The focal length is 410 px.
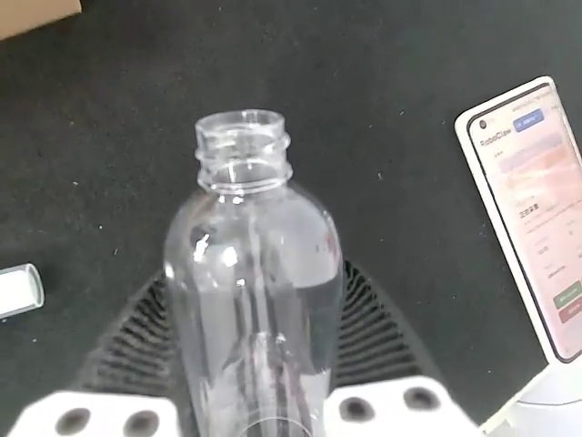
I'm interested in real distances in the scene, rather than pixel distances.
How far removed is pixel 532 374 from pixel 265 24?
0.24 metres

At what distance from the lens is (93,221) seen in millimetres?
175

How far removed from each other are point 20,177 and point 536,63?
0.28 m

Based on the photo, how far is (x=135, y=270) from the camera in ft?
0.59

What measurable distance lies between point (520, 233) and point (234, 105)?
0.564ft

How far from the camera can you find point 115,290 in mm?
176

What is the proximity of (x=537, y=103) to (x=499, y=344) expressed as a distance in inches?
5.48

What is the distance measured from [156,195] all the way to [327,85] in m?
0.10

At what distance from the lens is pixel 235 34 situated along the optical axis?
19.7 cm

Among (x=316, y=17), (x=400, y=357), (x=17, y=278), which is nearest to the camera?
(x=400, y=357)

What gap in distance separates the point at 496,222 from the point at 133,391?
0.21 meters

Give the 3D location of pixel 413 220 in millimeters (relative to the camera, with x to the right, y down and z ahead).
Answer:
(68, 4, 219)

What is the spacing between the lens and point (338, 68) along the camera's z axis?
0.21 meters

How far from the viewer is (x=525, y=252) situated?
0.762 ft

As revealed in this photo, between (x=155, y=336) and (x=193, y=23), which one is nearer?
(x=155, y=336)

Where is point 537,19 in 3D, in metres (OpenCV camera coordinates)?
(0.154, -0.118, 0.251)

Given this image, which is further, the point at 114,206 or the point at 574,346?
the point at 574,346

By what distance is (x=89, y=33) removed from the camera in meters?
0.18

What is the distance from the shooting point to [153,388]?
3.30 inches

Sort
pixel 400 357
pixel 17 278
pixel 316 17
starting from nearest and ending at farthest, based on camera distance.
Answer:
pixel 400 357
pixel 17 278
pixel 316 17

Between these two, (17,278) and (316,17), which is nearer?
(17,278)

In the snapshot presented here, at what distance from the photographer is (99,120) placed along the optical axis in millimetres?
177

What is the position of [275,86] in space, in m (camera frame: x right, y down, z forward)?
(-0.004, -0.062, 0.201)
